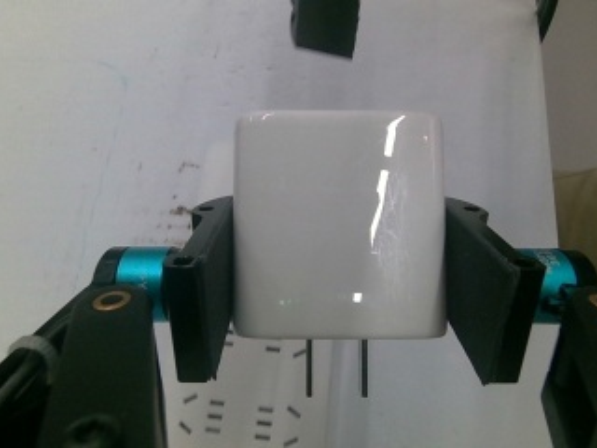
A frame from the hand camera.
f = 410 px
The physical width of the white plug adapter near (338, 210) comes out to 1.9 inches.
